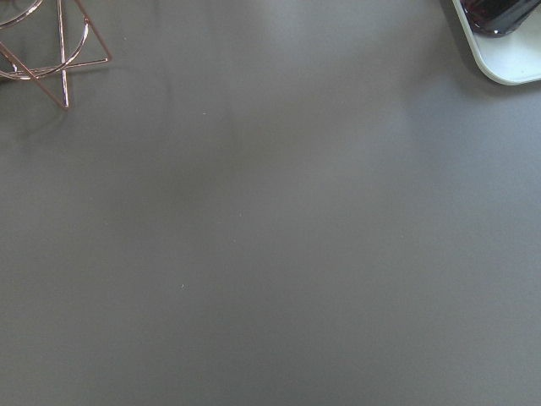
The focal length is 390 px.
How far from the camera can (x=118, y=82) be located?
1.206 feet

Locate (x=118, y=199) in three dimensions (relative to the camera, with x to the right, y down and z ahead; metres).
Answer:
(-0.133, -0.005, 0.344)

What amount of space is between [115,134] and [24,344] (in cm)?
19.0

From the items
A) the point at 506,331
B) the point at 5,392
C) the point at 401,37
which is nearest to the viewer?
the point at 5,392

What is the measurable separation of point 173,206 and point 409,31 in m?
0.29

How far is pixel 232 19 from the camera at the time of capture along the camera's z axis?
39.1 centimetres

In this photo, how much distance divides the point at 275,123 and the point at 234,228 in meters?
0.11

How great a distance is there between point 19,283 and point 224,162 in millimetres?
198

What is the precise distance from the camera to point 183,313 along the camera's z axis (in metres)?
0.33

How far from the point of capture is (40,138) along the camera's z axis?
13.82 inches

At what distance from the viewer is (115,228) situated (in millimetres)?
339

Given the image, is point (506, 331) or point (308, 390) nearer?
point (308, 390)

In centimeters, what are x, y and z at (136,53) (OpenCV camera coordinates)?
(-12.8, -14.5, 37.5)

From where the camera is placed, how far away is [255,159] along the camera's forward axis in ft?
1.19

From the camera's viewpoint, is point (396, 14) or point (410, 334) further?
point (396, 14)

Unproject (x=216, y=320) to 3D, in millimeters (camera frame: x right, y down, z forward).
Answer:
(-45, 96, 329)

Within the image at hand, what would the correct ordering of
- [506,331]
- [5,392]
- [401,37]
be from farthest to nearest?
[401,37], [506,331], [5,392]

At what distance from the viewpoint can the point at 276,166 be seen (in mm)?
361

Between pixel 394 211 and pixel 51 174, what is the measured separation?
308 mm

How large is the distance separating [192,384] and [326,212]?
0.600ft

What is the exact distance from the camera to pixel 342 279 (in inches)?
13.52

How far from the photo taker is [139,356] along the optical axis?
0.32 metres

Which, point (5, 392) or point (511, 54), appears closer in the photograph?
point (5, 392)
